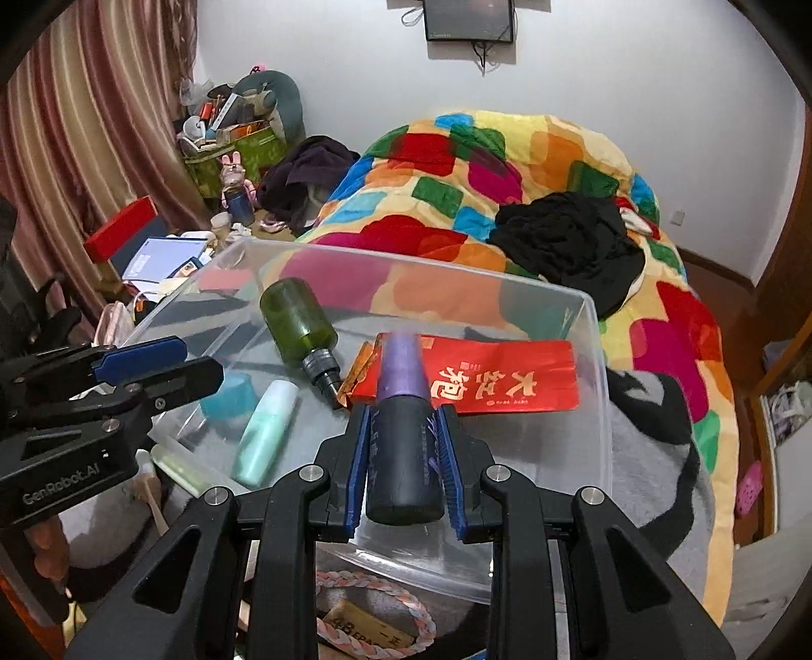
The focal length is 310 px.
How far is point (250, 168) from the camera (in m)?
1.297
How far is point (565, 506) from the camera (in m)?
0.065
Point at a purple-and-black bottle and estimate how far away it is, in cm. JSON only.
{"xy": [403, 421], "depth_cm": 10.6}
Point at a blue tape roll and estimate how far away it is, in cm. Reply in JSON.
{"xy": [228, 399], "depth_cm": 18.0}
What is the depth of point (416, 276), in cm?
19.3
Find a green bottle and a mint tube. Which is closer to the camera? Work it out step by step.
Green bottle: pixel (297, 319), depth ≈ 19.7 cm
Mint tube: pixel (267, 432), depth ≈ 16.9 cm
Depths: 16.9 < 19.7
Closer to the camera: mint tube
